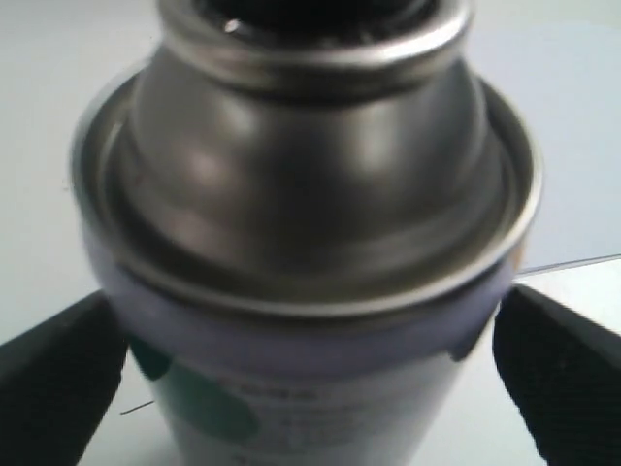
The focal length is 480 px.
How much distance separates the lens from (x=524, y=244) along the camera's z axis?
21.9 cm

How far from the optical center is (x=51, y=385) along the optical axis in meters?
0.079

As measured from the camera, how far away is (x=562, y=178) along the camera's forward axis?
252 mm

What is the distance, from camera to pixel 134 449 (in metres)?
0.155

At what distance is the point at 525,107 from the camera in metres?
0.295

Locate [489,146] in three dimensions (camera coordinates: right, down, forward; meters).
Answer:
(0.099, -0.036, 0.263)

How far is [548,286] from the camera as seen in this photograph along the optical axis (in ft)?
0.670

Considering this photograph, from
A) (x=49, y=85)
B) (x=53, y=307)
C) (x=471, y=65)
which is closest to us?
(x=53, y=307)

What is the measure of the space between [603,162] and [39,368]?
278 millimetres

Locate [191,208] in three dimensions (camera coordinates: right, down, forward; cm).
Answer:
(-5.2, -0.1, 21.3)

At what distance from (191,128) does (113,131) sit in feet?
0.192

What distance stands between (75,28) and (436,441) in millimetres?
354

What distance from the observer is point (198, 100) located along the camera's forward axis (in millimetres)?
241

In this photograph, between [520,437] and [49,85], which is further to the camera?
[49,85]

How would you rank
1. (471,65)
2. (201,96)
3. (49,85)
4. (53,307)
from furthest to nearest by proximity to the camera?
(471,65)
(49,85)
(201,96)
(53,307)

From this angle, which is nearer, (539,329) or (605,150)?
(539,329)

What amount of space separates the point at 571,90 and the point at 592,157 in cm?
6.8

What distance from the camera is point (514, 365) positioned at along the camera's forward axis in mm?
96

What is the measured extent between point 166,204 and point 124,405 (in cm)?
8.8

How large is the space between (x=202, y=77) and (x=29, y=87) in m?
0.126

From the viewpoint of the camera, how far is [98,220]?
0.722 ft

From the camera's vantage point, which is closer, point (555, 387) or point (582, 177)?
point (555, 387)

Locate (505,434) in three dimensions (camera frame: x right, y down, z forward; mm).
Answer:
(66, 75, 162)
